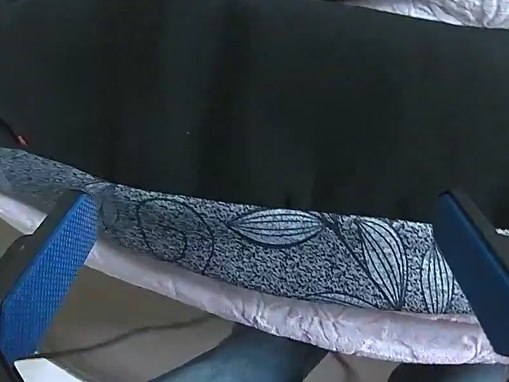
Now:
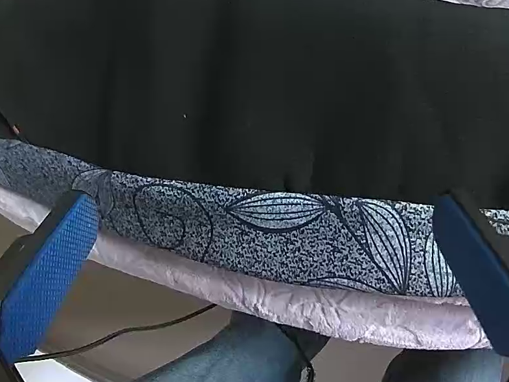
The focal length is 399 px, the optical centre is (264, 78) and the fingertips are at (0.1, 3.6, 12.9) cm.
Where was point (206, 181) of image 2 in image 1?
[208, 197]
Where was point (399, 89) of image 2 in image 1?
[400, 110]
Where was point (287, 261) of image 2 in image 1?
[286, 276]
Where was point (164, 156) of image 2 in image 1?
[167, 171]
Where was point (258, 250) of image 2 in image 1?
[257, 264]
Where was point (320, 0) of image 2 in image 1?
[323, 21]
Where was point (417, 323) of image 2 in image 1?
[413, 338]
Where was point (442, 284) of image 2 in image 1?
[437, 301]
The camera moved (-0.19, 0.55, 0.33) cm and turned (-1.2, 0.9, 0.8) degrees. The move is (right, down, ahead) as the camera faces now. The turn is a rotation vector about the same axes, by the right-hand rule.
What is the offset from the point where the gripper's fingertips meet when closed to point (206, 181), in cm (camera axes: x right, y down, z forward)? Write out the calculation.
Match in image 1: (208, 197)
Lens distortion: small
Corrected for the turn = (208, 197) rotated by (1.2, -0.9, -0.8) degrees = (204, 189)
Disparity in y = 189 - 181 = 8 px, too small to triangulate
Depth by eye: about 21.2 cm
Right of the camera: about -3.2 cm
Down from the camera: about 5.6 cm
Offset = (right, down, depth) - fingertips = (-3.2, 5.6, 21.2) - (0.1, 3.6, 12.9) = (-3.3, 2.0, 8.3) cm
Between the fingers? no
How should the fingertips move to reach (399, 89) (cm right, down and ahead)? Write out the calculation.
Match in image 1: (400, 110)
Lens distortion: small
Corrected for the turn = (400, 110) rotated by (1.2, -0.9, -0.8) degrees = (393, 100)
Disparity in y = 100 - 89 = 11 px
Pixels from centre = 100 - 78 = 22 px
Depth = (focal length * move down - pixels from centre * move ahead) / disparity = (399 * 0.55 - 22 * 0.33) / 11 = (219.45 - 7.26) / 11 = 212.19 / 11 = 19.3 cm
Right of the camera: about 6.8 cm
Down from the camera: about 0.5 cm
Offset = (right, down, depth) - fingertips = (6.8, 0.5, 19.3) - (0.1, 3.6, 12.9) = (6.7, -3.1, 6.4) cm
Between the fingers? no
